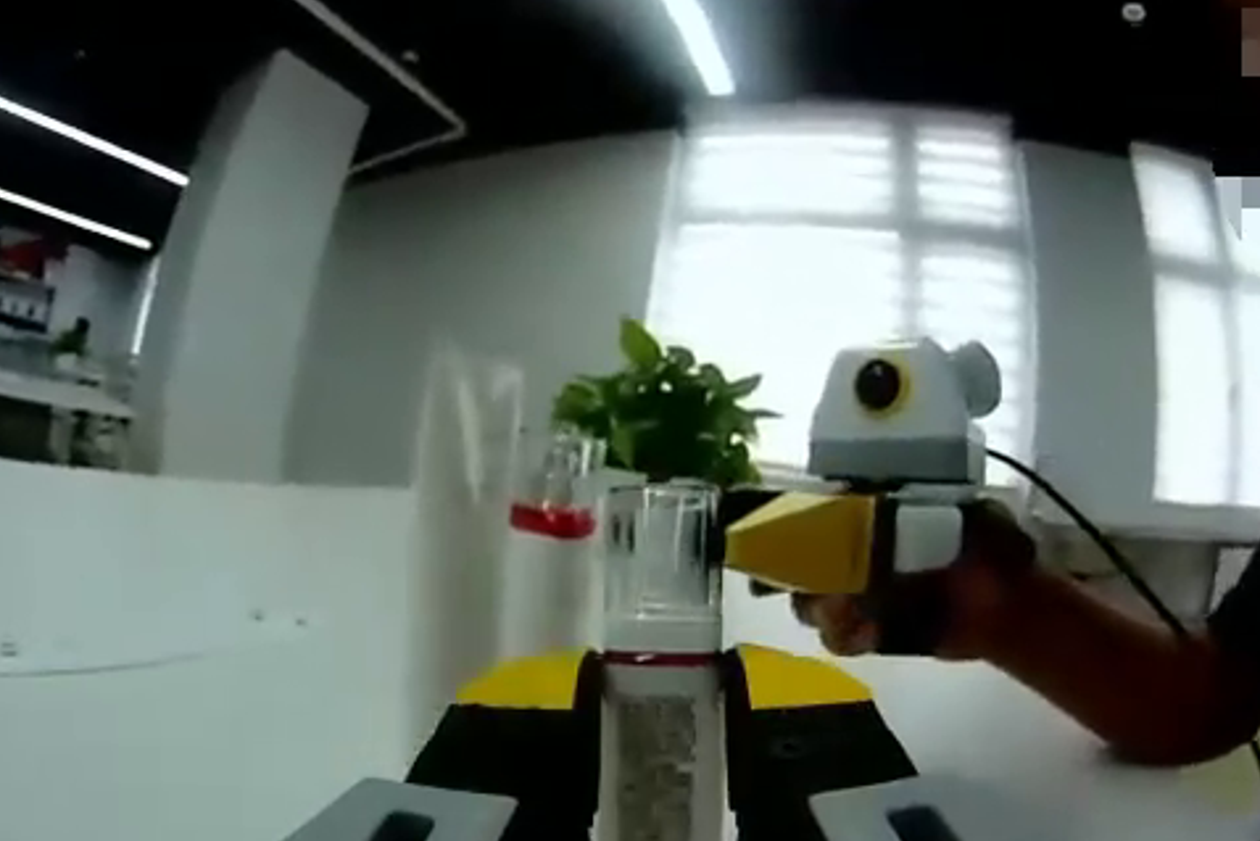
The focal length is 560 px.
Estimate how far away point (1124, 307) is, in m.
1.814
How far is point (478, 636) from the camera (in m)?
0.170
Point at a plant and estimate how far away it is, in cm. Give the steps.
Position in the image: (668, 415)
Edge pixels: (588, 377), (749, 449)
Size in pixels = sqrt((749 - 588)^2 + (449 - 377)^2) = 176 px
Physical size: about 30.0 cm
Distance from the camera = focal length * physical size / size in pixels = 560 * 30.0 / 176 = 95.5 cm
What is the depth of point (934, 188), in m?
2.261
